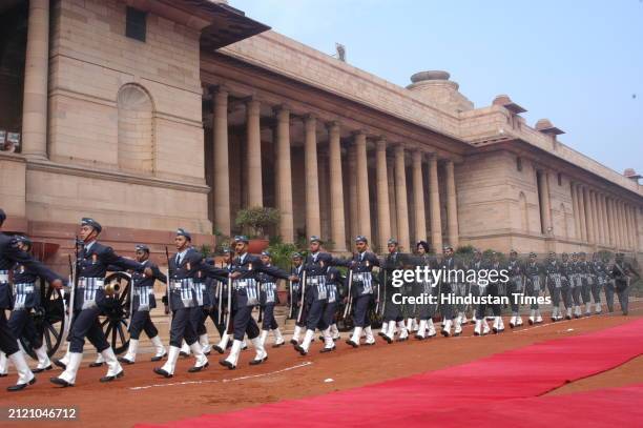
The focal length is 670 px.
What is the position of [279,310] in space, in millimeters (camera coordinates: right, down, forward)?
(-1307, 3044, 21031)

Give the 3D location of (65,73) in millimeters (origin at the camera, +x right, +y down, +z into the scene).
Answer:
(-7811, -4299, 20391)

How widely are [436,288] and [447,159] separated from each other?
30489 millimetres

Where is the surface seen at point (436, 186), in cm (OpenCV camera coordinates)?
(758, -180, 4400)

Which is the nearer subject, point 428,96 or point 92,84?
point 92,84

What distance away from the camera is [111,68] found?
2170 cm

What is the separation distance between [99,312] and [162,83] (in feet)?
51.5

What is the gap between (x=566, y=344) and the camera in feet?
38.4

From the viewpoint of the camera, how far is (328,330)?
12.6 meters

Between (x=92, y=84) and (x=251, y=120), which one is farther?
(x=251, y=120)

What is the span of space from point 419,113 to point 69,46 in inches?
1025

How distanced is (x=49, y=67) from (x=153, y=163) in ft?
14.2

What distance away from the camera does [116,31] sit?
2206 cm

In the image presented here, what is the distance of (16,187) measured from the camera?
17844mm

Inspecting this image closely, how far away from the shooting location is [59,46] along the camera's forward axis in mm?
20422

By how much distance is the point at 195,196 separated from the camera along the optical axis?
23.7 m

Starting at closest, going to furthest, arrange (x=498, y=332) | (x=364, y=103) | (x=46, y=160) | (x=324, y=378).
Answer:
1. (x=324, y=378)
2. (x=498, y=332)
3. (x=46, y=160)
4. (x=364, y=103)

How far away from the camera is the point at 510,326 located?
18.6m

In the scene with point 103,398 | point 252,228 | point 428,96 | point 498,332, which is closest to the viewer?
point 103,398

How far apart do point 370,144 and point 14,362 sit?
3364 cm

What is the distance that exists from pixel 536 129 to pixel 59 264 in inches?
1700

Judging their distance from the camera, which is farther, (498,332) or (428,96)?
(428,96)

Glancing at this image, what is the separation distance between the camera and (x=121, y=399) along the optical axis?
7.25m
